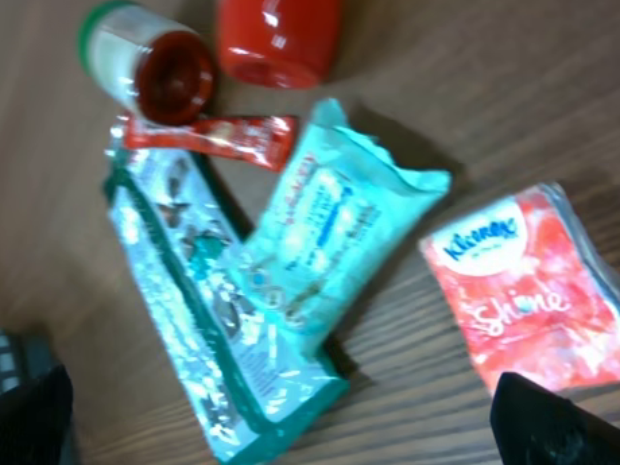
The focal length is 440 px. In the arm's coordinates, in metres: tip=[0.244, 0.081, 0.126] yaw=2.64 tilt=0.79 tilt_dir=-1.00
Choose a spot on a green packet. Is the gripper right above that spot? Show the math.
Green packet: at (260, 392)
Where the gripper would land: (463, 303)
Offset right in the picture ≈ -0.125 m
Offset up in the picture ≈ -0.080 m
Picture right, in the arm's axes = (cos(yaw), sin(yaw)) = (cos(2.64), sin(2.64)) = (-0.877, 0.481)
Picture up, in the arm's axes = (-sin(yaw), cos(yaw)) = (-0.481, -0.877)
Move = offset right × picture right + offset up × picture up = -0.125 × (-0.877, 0.481) + (-0.080) × (-0.481, -0.877) = (0.148, 0.010) m
Target = tip + move = (0.244, 0.081) + (0.148, 0.010) = (0.392, 0.091) m
Distance to move = √(0.148² + 0.010²) = 0.148 m
Lined up (within 0.02 m)? 0.148 ≥ 0.02, so no
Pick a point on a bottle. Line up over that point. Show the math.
Bottle: at (143, 53)
Where the gripper would land: (463, 303)
Offset right in the picture ≈ -0.177 m
Offset up in the picture ≈ 0.127 m
Picture right, in the arm's axes = (cos(yaw), sin(yaw)) = (cos(2.64), sin(2.64)) = (-0.877, 0.481)
Picture up, in the arm's axes = (-sin(yaw), cos(yaw)) = (-0.481, -0.877)
Move = offset right × picture right + offset up × picture up = -0.177 × (-0.877, 0.481) + 0.127 × (-0.481, -0.877) = (0.094, -0.197) m
Target = tip + move = (0.244, 0.081) + (0.094, -0.197) = (0.338, -0.116) m
Distance to move = √(0.094² + (-0.197)²) = 0.218 m
Already lined up (within 0.02 m)? 0.218 ≥ 0.02, so no
